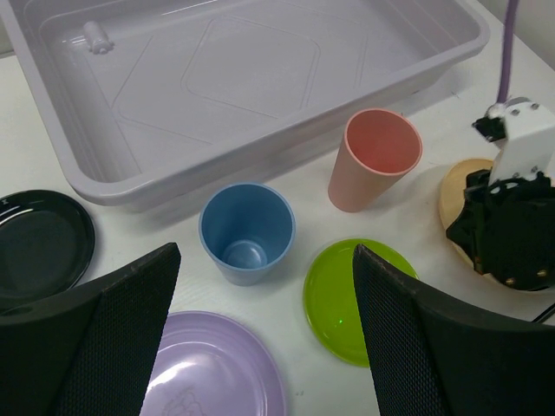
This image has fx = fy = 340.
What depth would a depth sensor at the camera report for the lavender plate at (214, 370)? Approx. 36.6 centimeters.
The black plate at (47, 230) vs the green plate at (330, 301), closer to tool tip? The green plate.
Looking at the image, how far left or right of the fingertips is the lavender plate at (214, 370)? Left: 6.2 centimeters.
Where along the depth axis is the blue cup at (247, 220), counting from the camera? Approx. 38.8 centimeters.
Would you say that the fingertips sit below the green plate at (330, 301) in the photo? No.
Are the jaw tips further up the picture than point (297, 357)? Yes.
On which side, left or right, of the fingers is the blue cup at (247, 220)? Left.
